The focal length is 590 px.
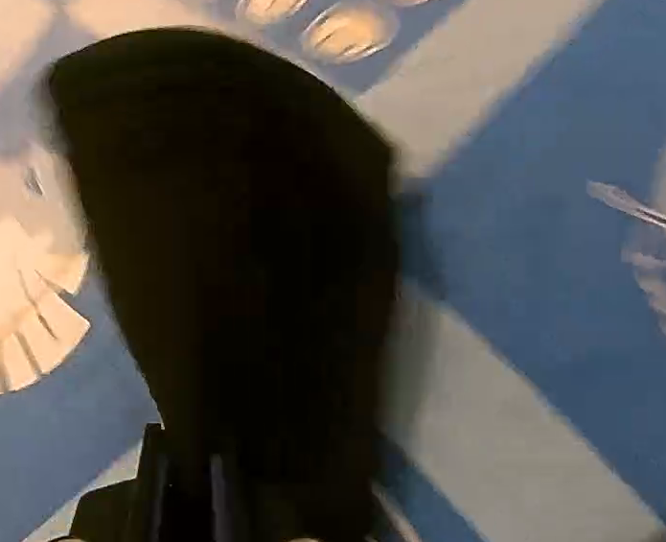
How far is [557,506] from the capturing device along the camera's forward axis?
0.16 meters

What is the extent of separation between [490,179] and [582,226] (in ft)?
0.12

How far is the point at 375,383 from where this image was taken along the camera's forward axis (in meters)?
0.18

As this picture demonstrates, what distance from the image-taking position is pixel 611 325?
173 millimetres

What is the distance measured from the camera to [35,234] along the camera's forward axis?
0.818ft

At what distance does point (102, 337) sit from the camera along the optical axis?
0.715 feet

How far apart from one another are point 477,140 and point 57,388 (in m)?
0.19

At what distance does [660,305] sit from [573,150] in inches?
2.44

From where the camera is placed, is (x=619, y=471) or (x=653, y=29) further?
(x=653, y=29)

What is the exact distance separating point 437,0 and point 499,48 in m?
0.04

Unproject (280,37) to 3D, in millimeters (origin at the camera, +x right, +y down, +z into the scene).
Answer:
(-20, -105, 252)

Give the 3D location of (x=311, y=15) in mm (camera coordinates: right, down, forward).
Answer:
(-5, -116, 252)

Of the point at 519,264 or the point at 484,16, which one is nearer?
the point at 519,264

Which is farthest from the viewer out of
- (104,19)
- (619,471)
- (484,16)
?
(104,19)

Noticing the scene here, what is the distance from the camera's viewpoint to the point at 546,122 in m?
0.20

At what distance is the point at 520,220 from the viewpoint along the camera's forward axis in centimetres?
19.3

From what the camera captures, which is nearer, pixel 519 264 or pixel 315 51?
pixel 519 264

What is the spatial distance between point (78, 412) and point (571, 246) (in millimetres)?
190

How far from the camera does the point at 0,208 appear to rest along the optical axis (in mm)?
264

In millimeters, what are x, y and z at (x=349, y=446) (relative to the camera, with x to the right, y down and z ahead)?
(6, 49, 163)

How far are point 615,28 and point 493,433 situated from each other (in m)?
0.17

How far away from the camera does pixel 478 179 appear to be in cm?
20.2

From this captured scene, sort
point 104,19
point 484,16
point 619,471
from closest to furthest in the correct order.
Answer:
point 619,471
point 484,16
point 104,19
